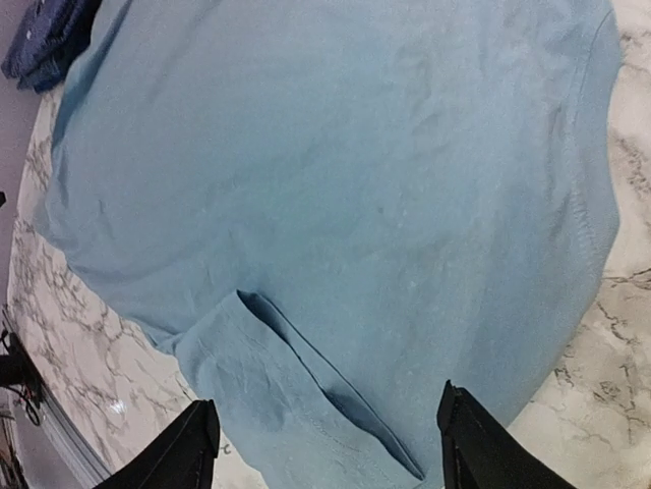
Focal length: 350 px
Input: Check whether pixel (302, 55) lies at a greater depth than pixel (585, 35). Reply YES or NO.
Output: YES.
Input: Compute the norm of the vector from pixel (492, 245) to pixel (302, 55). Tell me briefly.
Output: I get 18 centimeters.
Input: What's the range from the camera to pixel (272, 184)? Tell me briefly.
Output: It's roughly 23 centimeters from the lens.
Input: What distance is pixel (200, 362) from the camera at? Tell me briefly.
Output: Around 22 centimeters.
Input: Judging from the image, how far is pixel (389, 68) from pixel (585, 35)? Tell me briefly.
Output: About 13 centimeters apart.
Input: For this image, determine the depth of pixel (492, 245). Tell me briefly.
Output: Roughly 16 centimeters from the viewpoint.
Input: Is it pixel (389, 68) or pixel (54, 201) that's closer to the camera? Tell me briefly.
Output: Pixel (389, 68), I think.
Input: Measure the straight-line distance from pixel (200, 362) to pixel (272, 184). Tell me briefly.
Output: About 13 centimeters.
